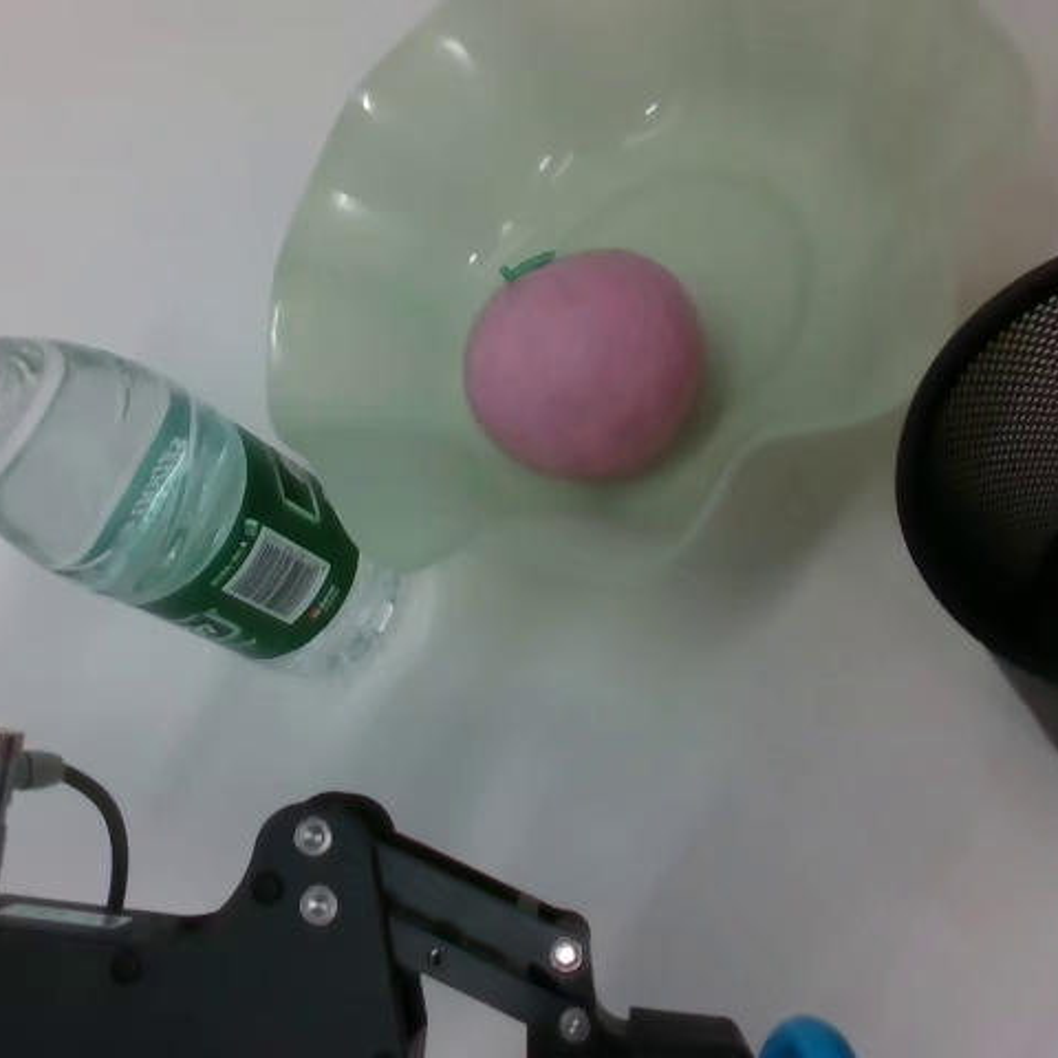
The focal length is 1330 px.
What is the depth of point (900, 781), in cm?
31.7
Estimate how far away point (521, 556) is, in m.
0.398
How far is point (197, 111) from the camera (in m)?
0.574
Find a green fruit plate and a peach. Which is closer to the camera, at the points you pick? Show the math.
Green fruit plate: at (768, 133), depth ~ 39.9 cm
Peach: at (583, 358), depth ~ 34.6 cm
Comparison: 34.6 < 39.9
Closer to the camera: peach
